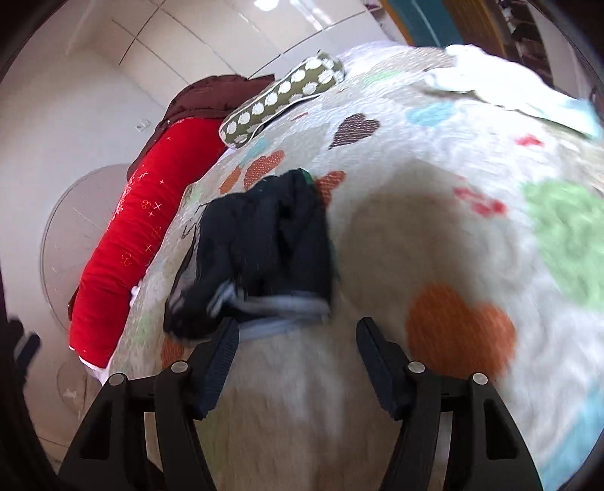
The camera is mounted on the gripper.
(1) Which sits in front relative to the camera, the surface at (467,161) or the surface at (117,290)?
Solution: surface at (467,161)
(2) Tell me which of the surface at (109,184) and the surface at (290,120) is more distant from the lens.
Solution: surface at (109,184)
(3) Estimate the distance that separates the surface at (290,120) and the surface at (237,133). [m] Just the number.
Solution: 0.222
